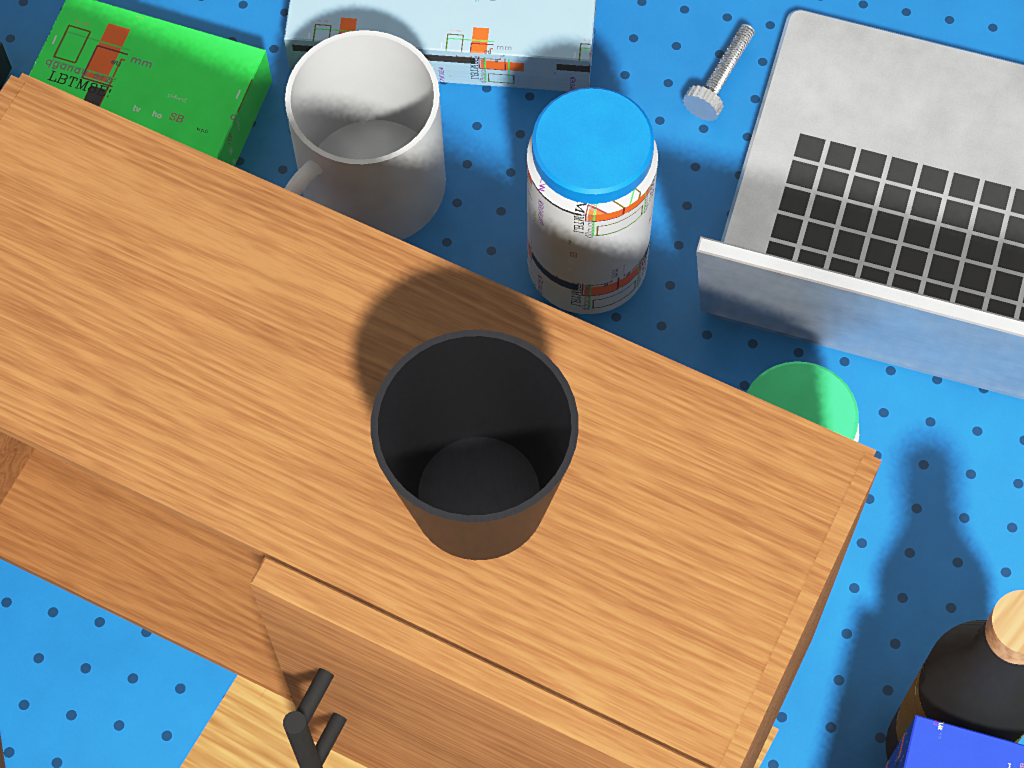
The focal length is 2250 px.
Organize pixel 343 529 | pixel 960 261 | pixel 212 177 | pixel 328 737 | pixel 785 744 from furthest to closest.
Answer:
pixel 960 261
pixel 785 744
pixel 328 737
pixel 212 177
pixel 343 529

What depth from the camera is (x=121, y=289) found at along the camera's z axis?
104.0 centimetres

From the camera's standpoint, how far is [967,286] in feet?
4.346

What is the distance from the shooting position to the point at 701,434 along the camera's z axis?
100.9cm

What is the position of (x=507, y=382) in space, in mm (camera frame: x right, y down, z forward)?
(-2, -1, 962)

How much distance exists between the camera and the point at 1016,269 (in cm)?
132.9

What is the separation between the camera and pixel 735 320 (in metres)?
1.326

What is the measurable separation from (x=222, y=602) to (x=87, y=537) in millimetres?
87

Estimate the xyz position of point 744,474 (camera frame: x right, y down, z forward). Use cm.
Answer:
(10.3, 4.0, 100.2)

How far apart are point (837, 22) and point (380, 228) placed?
12.44 inches

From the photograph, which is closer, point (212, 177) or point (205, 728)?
point (212, 177)

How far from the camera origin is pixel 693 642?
3.186 feet

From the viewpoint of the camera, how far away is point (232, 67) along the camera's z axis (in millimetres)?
1359

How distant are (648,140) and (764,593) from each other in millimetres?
319

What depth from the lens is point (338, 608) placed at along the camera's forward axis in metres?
0.979

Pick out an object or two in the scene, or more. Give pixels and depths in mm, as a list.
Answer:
- cup (475, 439): 1005 mm
- mug (368, 119): 1382 mm

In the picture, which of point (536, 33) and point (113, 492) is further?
point (536, 33)

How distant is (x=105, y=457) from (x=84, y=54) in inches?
17.02
